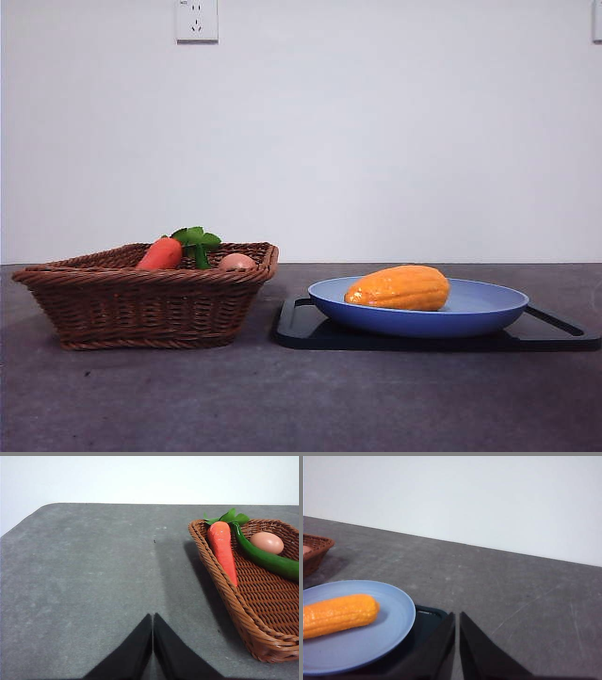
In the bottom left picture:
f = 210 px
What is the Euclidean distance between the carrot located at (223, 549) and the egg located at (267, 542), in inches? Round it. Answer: About 4 in
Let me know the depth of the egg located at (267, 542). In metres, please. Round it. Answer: About 0.38 m
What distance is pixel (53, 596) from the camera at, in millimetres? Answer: About 315 mm
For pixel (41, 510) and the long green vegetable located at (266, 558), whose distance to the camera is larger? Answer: Pixel (41, 510)
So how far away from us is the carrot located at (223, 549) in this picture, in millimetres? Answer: About 348 mm
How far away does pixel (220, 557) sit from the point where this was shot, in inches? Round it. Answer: About 13 in
